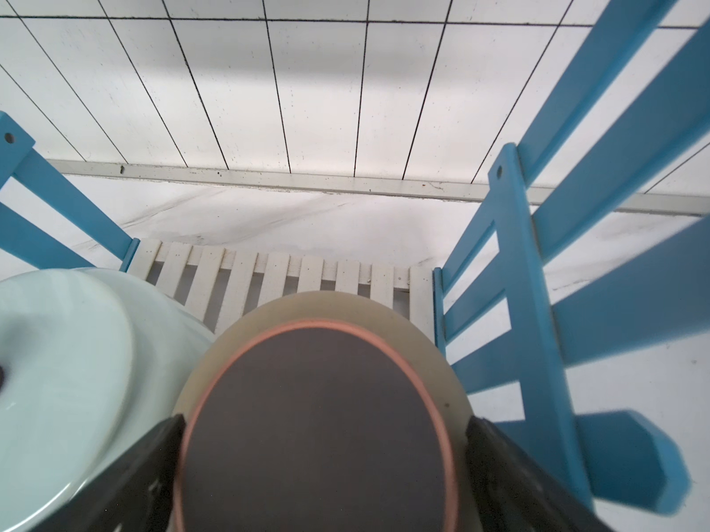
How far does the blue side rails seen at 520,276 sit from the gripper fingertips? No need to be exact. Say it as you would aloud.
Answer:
one hundred two millimetres
